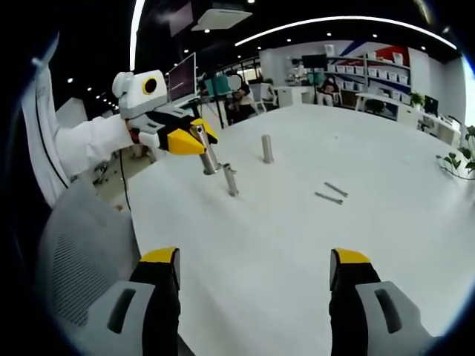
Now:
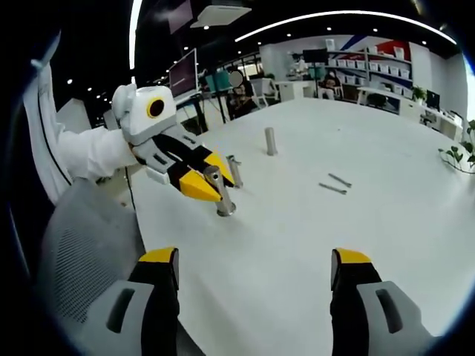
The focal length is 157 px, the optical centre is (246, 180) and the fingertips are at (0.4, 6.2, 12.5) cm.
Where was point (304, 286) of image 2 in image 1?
[301, 290]
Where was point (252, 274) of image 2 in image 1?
[249, 278]
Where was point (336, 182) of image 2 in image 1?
[332, 191]
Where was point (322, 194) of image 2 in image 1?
[318, 202]
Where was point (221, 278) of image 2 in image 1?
[217, 281]
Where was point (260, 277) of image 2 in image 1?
[256, 281]
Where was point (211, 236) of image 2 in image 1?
[208, 241]
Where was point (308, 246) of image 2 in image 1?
[304, 253]
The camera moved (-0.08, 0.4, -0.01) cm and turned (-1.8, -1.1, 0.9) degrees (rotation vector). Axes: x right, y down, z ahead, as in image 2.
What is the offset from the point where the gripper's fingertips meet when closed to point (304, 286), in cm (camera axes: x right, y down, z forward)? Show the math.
In image 1: (301, 290)
Lens distortion: too large to triangulate
Estimated depth ≈ 13.2 cm
Right of the camera ≈ 6.2 cm
Down from the camera ≈ 11.3 cm
From the fingertips = (right, down, depth) - fingertips = (6.2, 11.3, 13.2) - (0.4, 6.2, 12.5) = (5.8, 5.1, 0.7) cm
Between the fingers? no
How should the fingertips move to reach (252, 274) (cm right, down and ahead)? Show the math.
In image 1: (249, 278)
Lens distortion: too large to triangulate
Estimated depth ≈ 15.8 cm
Right of the camera ≈ 0.7 cm
Down from the camera ≈ 10.8 cm
From the fingertips = (right, down, depth) - fingertips = (0.7, 10.8, 15.8) - (0.4, 6.2, 12.5) = (0.3, 4.6, 3.3) cm
Between the fingers? no
